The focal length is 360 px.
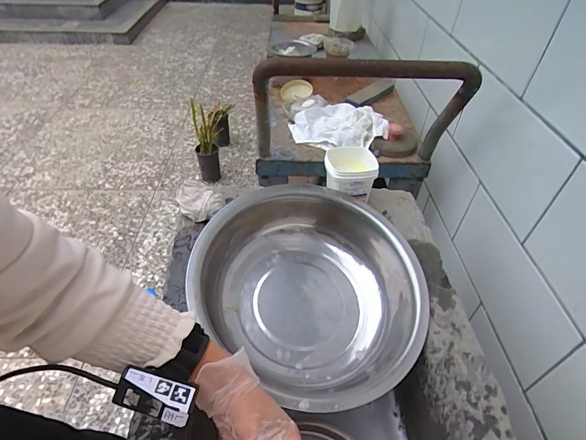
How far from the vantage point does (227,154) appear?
84.97 inches

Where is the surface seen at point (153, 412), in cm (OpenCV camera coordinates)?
(-12.2, 16.8, 31.0)

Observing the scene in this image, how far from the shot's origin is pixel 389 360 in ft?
1.828

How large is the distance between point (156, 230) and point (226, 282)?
115.2cm

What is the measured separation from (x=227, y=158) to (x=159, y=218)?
1.936ft

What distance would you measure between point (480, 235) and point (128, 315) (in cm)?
83.7

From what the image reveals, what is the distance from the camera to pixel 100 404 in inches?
45.13

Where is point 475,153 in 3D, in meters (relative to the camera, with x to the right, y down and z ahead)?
(0.470, -0.170, 0.917)

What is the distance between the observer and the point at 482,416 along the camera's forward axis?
46.6 cm

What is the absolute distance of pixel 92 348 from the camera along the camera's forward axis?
0.325m

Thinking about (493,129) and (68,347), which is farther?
(493,129)

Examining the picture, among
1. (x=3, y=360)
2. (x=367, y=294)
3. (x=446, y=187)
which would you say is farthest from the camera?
(x=3, y=360)

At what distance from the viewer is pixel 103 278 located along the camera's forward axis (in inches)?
12.96

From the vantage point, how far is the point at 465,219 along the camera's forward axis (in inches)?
37.20

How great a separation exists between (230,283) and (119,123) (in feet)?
6.960

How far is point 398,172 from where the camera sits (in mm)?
943

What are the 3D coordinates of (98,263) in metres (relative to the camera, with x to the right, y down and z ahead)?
(-0.184, 0.041, 0.337)

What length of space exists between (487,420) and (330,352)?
0.242 meters

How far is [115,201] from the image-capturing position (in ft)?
5.970

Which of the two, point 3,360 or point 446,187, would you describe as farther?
point 3,360

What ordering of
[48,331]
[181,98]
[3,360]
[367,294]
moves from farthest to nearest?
[181,98] → [3,360] → [367,294] → [48,331]

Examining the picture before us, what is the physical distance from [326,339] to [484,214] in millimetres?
530
